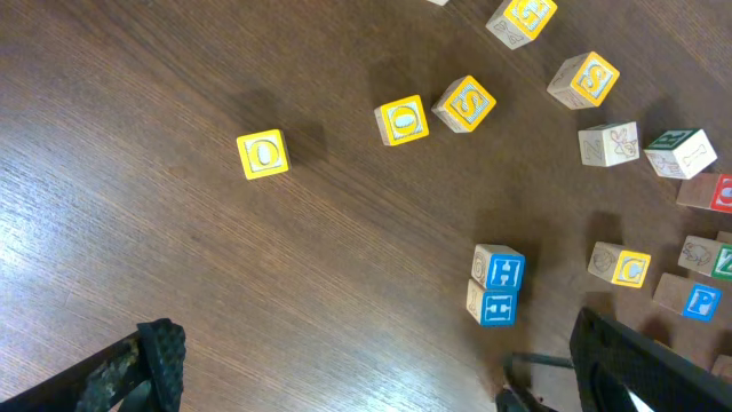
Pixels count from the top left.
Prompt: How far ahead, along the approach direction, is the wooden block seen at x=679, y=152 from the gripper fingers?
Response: Approx. 8.6in.

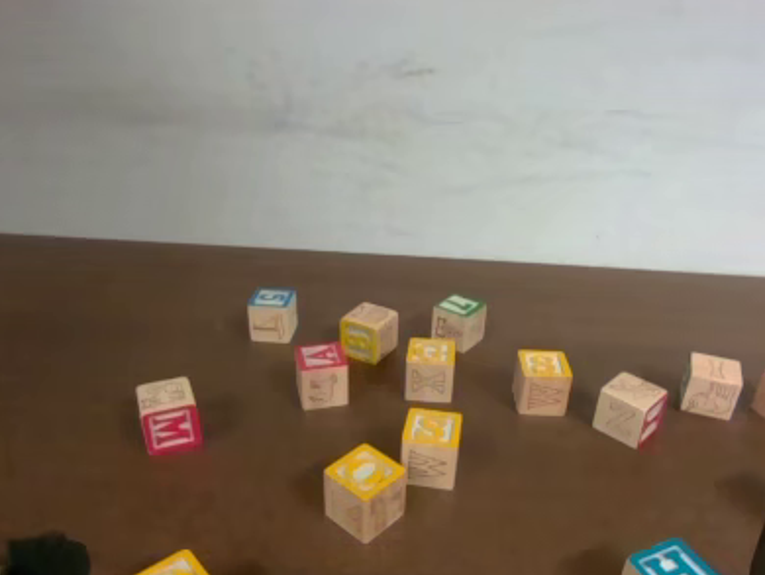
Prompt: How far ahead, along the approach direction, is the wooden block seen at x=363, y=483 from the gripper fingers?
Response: Approx. 6.9in.

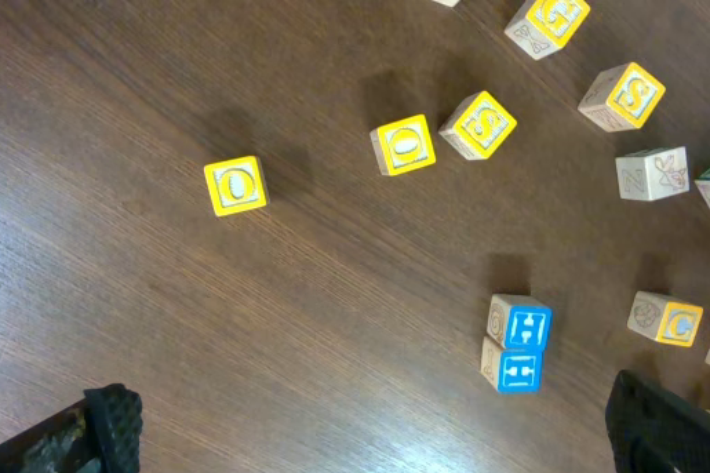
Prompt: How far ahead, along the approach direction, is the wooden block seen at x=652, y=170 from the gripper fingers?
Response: Approx. 8.4in.

